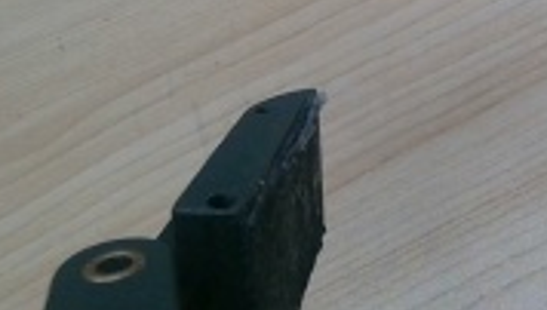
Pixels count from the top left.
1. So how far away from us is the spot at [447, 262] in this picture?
Approx. 6.4 inches
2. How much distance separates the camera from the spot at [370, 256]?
Approx. 6.7 inches
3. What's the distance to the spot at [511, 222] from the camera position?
Approx. 6.3 inches
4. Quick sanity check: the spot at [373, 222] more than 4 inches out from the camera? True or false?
True
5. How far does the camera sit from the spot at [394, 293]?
Approx. 6.4 inches
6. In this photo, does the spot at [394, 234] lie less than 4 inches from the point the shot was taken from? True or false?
False
